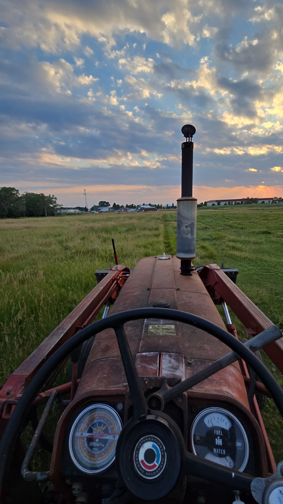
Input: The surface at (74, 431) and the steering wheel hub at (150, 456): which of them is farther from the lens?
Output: surface at (74, 431)
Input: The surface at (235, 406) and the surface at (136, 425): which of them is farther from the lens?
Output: surface at (235, 406)
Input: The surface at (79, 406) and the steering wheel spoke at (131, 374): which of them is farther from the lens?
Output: surface at (79, 406)
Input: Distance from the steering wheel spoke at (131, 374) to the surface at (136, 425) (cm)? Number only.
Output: 7.0
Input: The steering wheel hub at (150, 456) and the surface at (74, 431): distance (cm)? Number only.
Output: 16.8
